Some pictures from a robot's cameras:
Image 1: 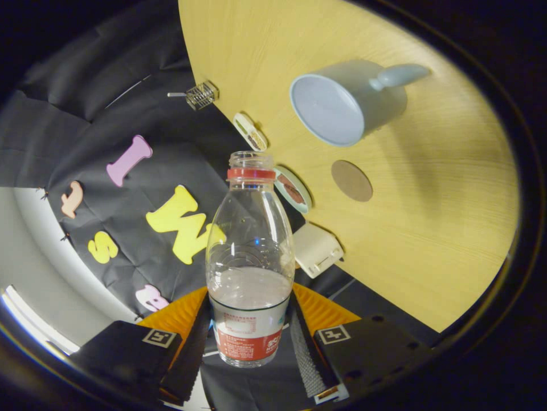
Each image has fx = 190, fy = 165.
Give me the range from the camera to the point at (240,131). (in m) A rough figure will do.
About 0.63 metres

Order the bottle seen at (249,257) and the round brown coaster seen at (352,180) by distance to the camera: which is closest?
The bottle

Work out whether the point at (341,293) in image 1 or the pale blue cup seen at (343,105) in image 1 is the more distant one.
The point at (341,293) in image 1

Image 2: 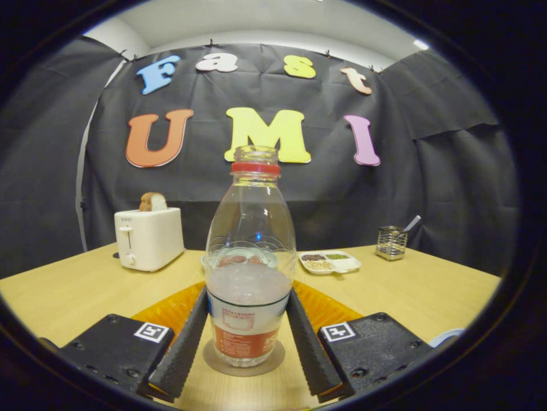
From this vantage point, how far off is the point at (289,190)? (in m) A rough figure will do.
About 0.68 metres

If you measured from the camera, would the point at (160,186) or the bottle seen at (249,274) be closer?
The bottle seen at (249,274)

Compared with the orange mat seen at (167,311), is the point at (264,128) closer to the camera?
No

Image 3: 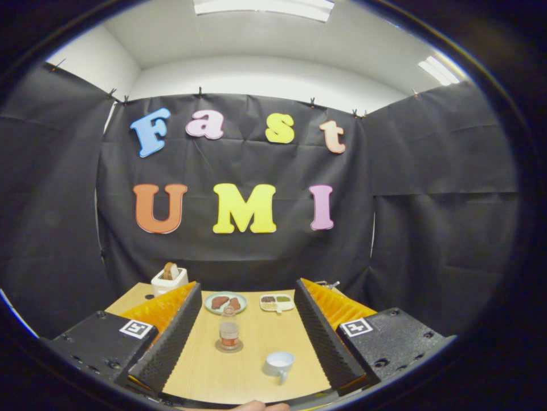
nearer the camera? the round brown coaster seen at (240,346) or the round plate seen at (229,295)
The round brown coaster

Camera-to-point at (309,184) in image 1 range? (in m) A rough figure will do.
About 0.55 metres

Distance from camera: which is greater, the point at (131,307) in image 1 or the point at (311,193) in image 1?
The point at (131,307) in image 1

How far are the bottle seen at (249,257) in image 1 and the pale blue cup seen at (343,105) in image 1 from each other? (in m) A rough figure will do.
About 0.14 metres

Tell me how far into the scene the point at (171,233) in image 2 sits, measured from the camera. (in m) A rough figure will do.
About 0.44 metres

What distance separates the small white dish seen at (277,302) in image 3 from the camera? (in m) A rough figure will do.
About 0.76 metres

